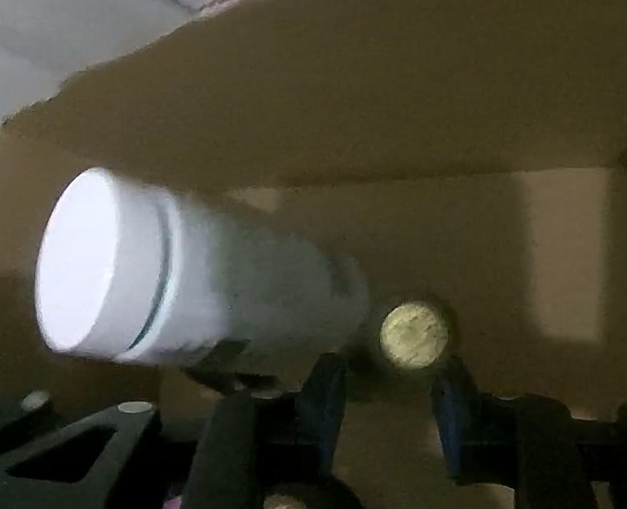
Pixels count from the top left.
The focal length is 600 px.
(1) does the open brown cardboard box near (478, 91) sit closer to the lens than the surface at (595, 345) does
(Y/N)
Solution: Y.
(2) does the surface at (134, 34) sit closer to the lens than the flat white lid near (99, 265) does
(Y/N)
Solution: N.
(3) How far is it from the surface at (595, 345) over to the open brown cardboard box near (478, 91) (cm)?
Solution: 8.1 centimetres.
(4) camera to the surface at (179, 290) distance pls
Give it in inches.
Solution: 6.1 inches.
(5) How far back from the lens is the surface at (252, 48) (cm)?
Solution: 14.0 centimetres.
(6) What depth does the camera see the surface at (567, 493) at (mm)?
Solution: 65 millimetres.
